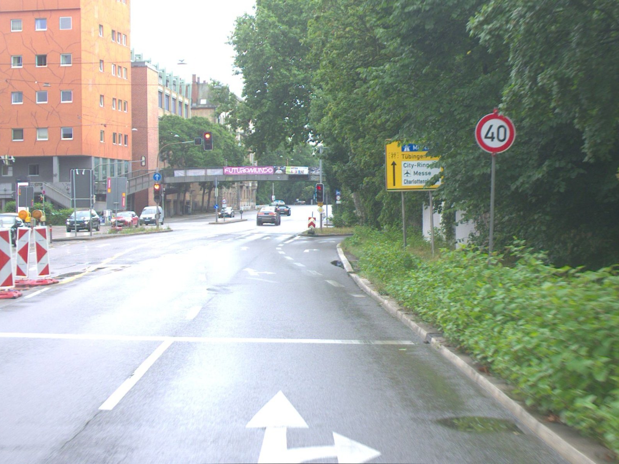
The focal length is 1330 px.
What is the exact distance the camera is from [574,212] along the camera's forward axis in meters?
25.6

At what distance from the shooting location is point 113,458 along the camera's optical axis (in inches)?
336

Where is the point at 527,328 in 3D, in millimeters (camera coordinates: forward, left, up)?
(11860, -1950, -857)

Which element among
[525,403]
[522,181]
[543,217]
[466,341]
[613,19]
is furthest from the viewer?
[543,217]

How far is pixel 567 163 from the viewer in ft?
78.9

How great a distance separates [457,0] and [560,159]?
4647 millimetres

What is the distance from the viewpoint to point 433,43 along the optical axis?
25.9 meters

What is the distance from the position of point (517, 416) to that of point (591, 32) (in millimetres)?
6224

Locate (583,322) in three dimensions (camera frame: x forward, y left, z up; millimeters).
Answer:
(9239, -1908, -627)

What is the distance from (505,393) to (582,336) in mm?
2087

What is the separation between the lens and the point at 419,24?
24948 millimetres

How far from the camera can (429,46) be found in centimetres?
2592

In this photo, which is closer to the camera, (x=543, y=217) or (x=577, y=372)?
(x=577, y=372)

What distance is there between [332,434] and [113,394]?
2685 mm

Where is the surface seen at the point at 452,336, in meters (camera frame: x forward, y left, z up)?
(16.67, -1.80, -1.31)

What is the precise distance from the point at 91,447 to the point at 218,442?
2.84 feet

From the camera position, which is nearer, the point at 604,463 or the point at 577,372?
the point at 604,463

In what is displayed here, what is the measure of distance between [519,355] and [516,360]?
95cm

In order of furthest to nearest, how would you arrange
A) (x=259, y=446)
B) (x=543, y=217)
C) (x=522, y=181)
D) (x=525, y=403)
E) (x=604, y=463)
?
(x=543, y=217), (x=522, y=181), (x=525, y=403), (x=259, y=446), (x=604, y=463)

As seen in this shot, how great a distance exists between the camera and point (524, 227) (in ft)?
108

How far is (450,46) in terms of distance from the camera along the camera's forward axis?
85.4 ft

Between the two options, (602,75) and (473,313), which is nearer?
(473,313)

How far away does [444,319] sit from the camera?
1750 centimetres
